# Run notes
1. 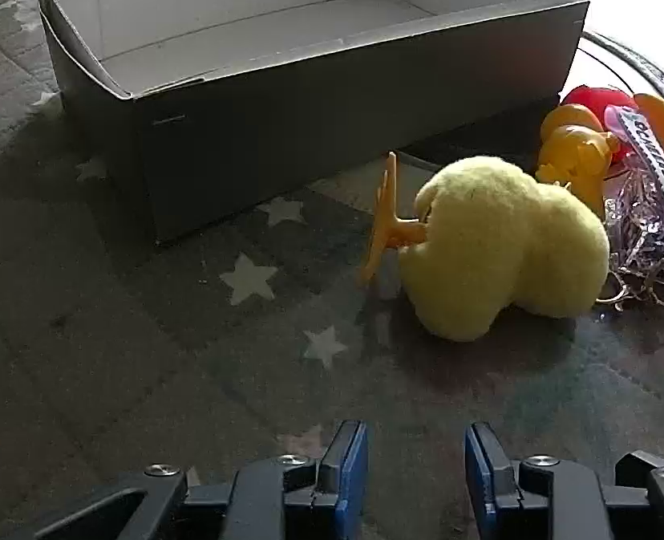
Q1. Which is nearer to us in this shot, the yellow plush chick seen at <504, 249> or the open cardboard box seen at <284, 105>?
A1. the yellow plush chick

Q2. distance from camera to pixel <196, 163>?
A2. 9 in

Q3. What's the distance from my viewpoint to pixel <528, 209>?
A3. 8 in

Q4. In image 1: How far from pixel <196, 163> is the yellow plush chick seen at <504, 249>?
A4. 5 in

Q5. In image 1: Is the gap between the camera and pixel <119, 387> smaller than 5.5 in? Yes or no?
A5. no

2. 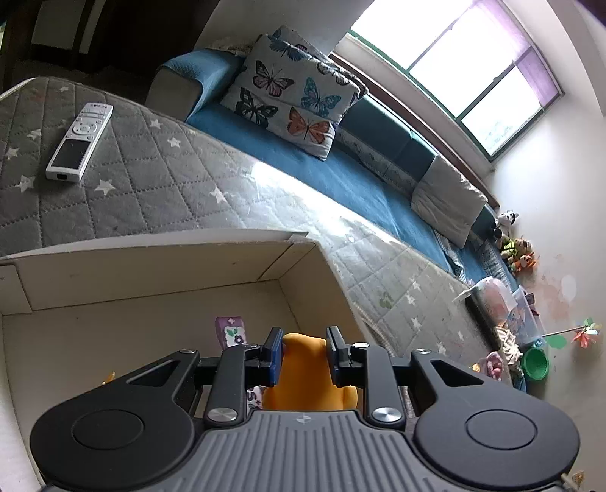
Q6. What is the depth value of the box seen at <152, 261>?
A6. 7 in

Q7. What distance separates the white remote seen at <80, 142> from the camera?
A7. 9 in

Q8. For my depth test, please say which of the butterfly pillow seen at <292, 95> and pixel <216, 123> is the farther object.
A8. the butterfly pillow seen at <292, 95>

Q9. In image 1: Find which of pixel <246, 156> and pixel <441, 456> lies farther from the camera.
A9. pixel <246, 156>

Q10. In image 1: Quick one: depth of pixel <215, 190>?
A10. 10 in

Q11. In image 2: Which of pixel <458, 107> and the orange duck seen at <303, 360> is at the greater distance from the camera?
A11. pixel <458, 107>

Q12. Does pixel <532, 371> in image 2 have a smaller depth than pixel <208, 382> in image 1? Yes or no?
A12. no

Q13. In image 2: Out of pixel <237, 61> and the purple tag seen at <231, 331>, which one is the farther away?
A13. pixel <237, 61>

